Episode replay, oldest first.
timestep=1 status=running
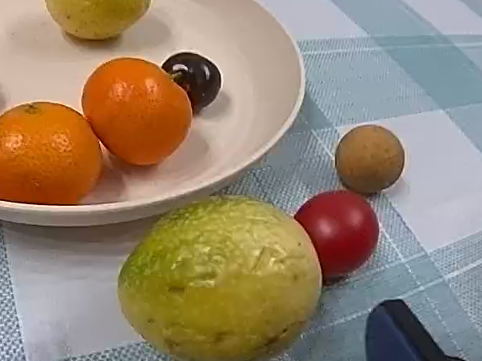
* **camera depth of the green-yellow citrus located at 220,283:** 11.4 centimetres
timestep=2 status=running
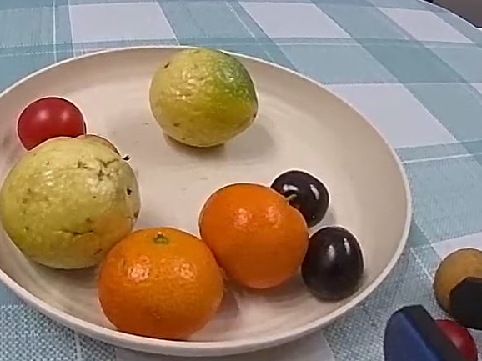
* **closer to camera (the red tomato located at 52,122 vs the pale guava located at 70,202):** the pale guava
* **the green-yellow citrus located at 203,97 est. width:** 4.9 centimetres
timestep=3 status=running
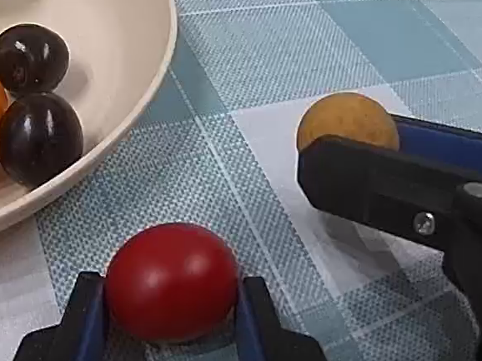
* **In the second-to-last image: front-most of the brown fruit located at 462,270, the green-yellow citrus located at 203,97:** the brown fruit
